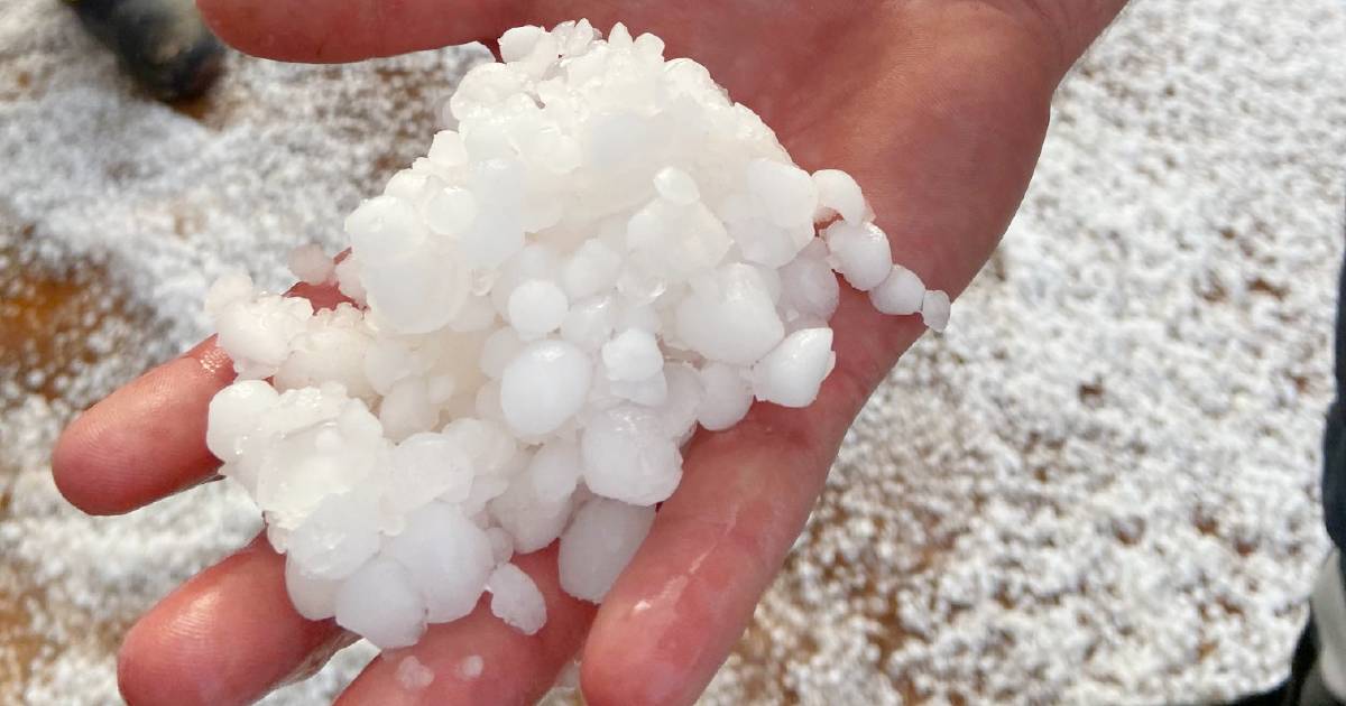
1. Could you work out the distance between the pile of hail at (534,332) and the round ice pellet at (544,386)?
0.9 centimeters
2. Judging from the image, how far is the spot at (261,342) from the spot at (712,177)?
6.9 centimeters
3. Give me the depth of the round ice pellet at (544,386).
19.9 centimeters
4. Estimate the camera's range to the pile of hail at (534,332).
20.4 centimeters
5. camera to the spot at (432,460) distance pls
20.0 centimeters
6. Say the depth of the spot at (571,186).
21.1 centimeters
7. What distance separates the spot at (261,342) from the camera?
21.5 centimeters
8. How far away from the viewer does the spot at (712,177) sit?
21.7 centimeters
